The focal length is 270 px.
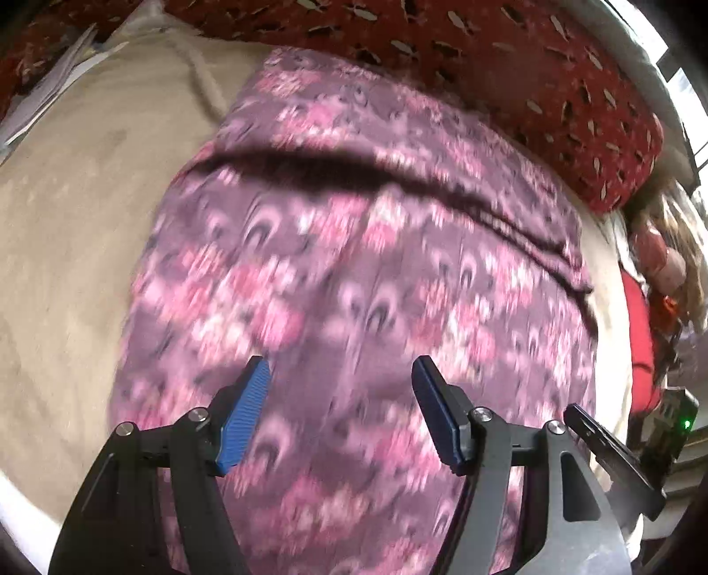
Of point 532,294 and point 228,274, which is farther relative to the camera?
point 532,294

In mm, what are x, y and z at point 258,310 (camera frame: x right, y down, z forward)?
(-41, 9, 124)

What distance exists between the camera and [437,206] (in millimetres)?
177

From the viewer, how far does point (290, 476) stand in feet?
0.34

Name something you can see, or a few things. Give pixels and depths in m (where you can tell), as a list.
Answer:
- beige bedsheet [79,212]
- bright window [681,79]
- red patterned pillow [509,74]
- purple-and-pink floral garment [354,266]: 0.143 m
- green light [686,425]

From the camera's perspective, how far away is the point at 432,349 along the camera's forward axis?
0.457 ft

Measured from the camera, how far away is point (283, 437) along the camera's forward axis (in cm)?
10.9

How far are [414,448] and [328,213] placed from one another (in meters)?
0.14

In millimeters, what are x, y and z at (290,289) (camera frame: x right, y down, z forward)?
(-26, -1, 132)

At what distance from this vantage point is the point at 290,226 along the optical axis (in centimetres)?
14.2

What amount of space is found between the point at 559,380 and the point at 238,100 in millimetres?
361

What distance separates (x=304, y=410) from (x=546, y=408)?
189 millimetres

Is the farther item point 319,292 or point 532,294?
point 532,294

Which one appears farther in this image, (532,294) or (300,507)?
(532,294)

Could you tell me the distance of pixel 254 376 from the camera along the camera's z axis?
0.311ft

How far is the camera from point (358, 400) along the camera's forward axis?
122 millimetres

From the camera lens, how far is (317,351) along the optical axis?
0.12m

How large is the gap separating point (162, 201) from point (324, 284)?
0.358 feet
